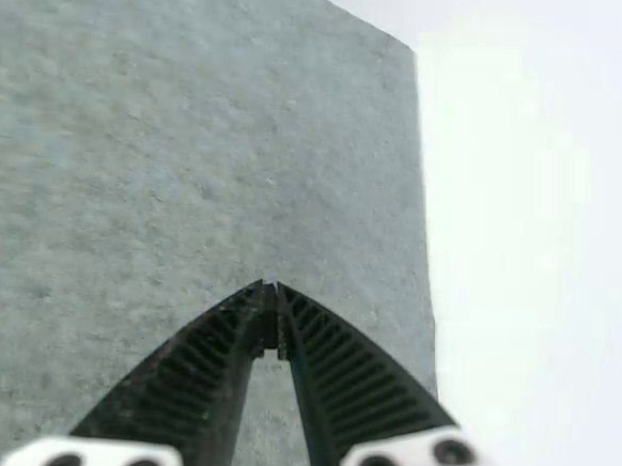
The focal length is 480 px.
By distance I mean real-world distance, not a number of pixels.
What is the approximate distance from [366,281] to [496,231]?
0.337ft

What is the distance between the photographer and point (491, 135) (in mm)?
372

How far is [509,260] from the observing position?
34.8cm

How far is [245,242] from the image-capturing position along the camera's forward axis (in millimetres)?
309

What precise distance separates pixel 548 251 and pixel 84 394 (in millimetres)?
296

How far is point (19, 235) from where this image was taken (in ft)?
0.801

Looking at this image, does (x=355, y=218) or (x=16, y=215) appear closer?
(x=16, y=215)

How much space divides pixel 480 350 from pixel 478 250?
0.239 ft

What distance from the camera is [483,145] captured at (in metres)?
0.376

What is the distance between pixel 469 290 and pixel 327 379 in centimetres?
29.4

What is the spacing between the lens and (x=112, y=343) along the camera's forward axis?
0.854 ft

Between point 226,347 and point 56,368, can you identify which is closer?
point 226,347

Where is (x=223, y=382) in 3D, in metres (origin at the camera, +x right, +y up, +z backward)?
(-0.017, -0.030, -0.097)

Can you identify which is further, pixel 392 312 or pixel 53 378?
pixel 392 312

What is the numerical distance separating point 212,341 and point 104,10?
258 millimetres

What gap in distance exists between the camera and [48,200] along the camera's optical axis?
0.831ft

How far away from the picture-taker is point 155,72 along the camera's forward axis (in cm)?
29.6

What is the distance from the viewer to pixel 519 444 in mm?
326

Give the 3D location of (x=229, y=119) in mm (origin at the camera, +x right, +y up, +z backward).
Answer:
(-54, 75, -319)

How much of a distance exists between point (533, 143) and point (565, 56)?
0.205ft

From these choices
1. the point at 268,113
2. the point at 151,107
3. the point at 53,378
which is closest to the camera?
the point at 53,378

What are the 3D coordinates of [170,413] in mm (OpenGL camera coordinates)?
(-25, -32, -87)

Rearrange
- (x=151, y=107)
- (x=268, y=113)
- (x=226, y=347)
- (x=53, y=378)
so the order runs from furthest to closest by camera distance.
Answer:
1. (x=268, y=113)
2. (x=151, y=107)
3. (x=53, y=378)
4. (x=226, y=347)
